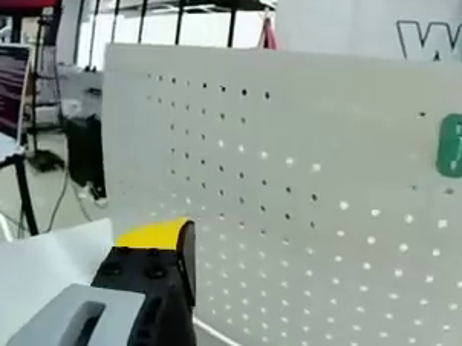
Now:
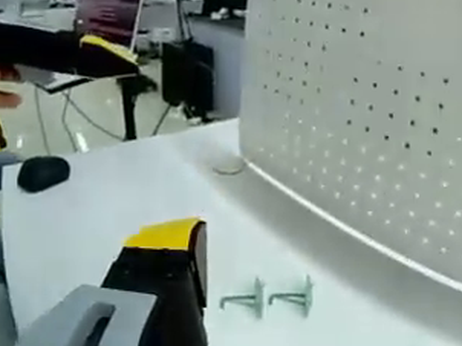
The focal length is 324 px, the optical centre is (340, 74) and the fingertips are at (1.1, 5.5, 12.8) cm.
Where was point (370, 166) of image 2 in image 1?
[254, 282]
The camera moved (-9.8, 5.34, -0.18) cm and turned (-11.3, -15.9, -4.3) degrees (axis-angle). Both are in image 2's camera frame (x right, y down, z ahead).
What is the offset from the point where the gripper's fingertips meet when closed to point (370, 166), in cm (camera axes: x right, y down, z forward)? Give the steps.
Same point in image 1: (254, 282)
Lens distortion: too large to triangulate
Depth by eye: about 36.3 cm
Right of the camera: about 3.6 cm
Down from the camera: about 10.6 cm
From the fingertips = (right, down, depth) - fingertips = (3.6, 10.6, 36.3) - (1.1, 5.5, 12.8) = (2.5, 5.1, 23.5) cm
Between the fingers? no
